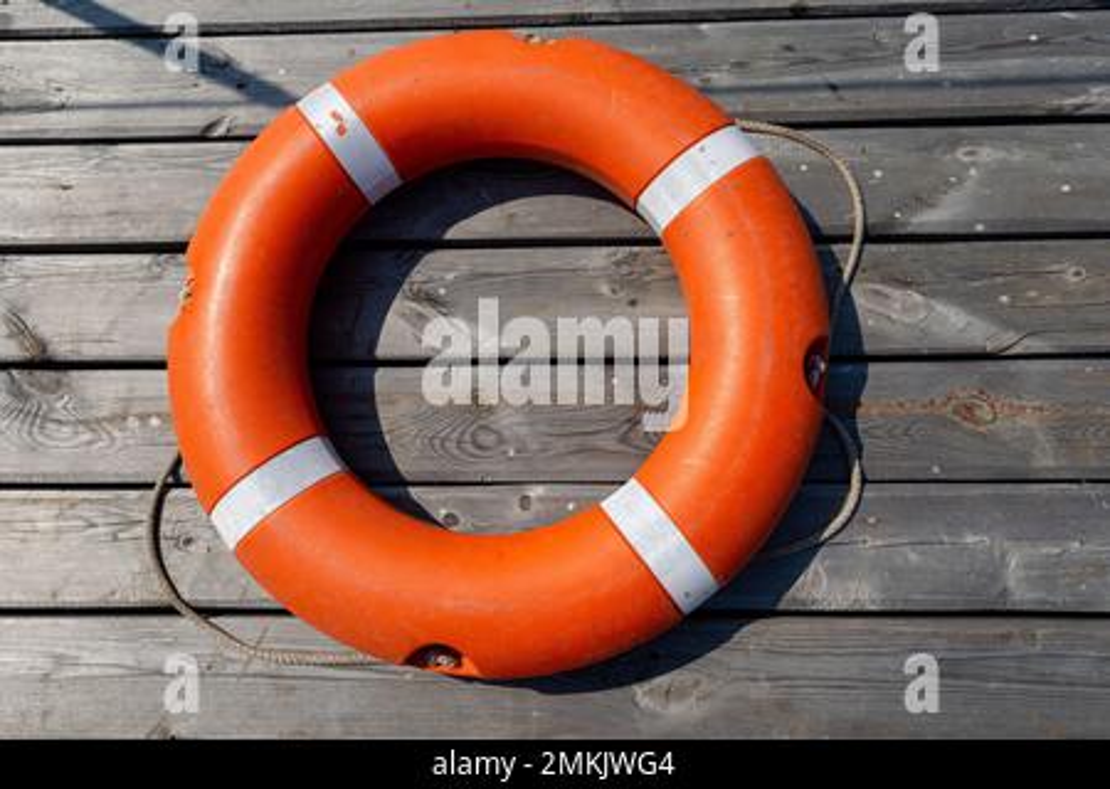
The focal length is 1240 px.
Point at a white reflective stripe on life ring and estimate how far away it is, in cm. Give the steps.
Location: (662, 546)
Endpoints: (617, 491), (704, 600)
Apparent size = √((704 − 617)² + (600 − 491)²) = 139 px
Physical size ≈ 14.9 cm
Distance = focal length × physical size / apparent size = 1240 × 14.9 / 139 = 132.9 cm
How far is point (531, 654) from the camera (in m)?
1.338
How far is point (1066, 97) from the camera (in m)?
1.505
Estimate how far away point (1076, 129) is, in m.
1.497
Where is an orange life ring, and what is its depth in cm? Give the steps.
Location: (580, 551)
Endpoints: (201, 501), (797, 215)
Apparent size = √((797 − 201)² + (501 − 215)²) = 661 px
Physical size ≈ 72.5 cm
Distance = focal length × physical size / apparent size = 1240 × 72.5 / 661 = 136.0 cm
